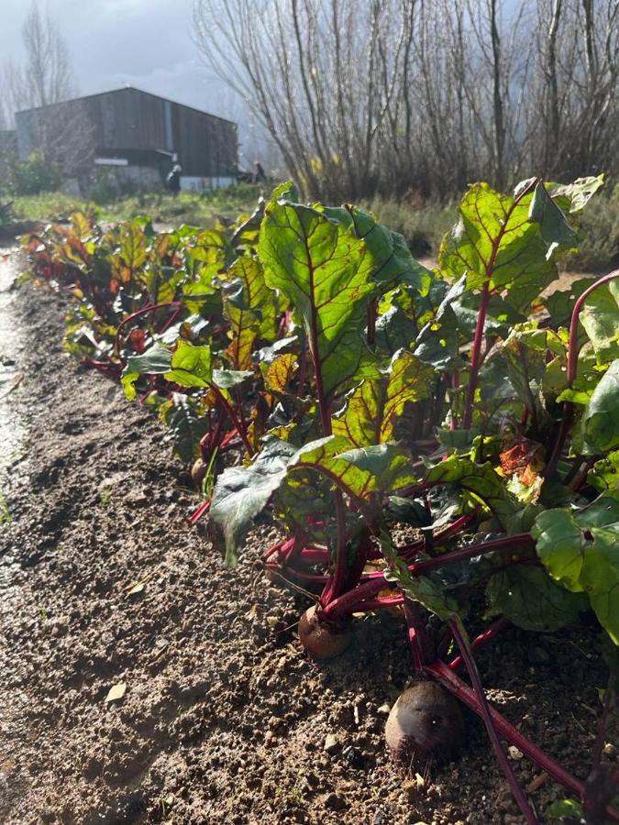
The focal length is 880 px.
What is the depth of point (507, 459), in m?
0.903
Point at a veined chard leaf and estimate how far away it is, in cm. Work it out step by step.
Position in the image: (319, 281)
Edge pixels: (284, 184), (352, 375)
Apparent span = sqrt((352 - 284)^2 + (375 - 184)^2) = 203 px
Actual span ≈ 20.7 cm
Depth = focal length * actual span / apparent span = 880 * 20.7 / 203 = 89.7 cm
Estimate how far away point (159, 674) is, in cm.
94.5
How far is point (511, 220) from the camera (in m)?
0.913
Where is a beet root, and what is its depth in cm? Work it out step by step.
Position in the image: (425, 725)
Edge pixels: (409, 764), (437, 685)
Apparent span = sqrt((437 - 409)^2 + (764 - 685)^2) = 84 px
Actual span ≈ 8.5 cm
Depth = focal length * actual span / apparent span = 880 * 8.5 / 84 = 89.0 cm
